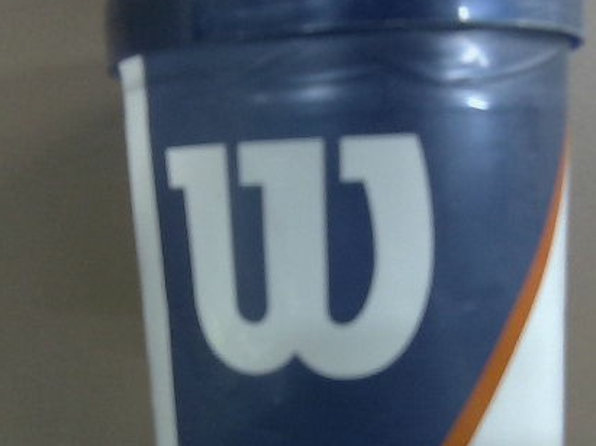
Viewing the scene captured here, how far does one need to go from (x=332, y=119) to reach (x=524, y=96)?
0.089 feet

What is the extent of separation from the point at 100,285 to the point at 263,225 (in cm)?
8.3

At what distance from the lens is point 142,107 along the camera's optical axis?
95mm

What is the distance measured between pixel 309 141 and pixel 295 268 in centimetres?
1.6

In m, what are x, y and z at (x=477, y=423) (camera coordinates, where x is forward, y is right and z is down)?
(0.093, 0.025, 0.028)

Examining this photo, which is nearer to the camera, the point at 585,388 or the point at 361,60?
the point at 361,60

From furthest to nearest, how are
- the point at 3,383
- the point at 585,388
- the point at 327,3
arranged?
1. the point at 585,388
2. the point at 3,383
3. the point at 327,3

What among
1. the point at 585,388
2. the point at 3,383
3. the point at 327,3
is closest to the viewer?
the point at 327,3

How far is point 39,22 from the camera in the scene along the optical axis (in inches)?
5.92

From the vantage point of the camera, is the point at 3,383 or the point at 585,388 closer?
the point at 3,383

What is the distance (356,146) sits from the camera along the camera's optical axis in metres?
0.085

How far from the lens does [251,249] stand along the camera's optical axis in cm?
8.8

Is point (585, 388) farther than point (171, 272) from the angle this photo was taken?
Yes

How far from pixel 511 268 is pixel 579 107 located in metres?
0.114

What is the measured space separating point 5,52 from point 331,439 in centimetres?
11.2

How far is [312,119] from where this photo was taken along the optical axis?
0.085 m

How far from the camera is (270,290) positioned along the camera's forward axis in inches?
3.47

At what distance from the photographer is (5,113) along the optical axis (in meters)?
0.150

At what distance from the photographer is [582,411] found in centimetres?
19.7

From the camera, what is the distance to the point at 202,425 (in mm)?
95

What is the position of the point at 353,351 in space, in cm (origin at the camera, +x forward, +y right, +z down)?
(8.8, 0.7, 1.7)

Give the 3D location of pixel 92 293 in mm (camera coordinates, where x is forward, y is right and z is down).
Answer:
(157, -48, 17)
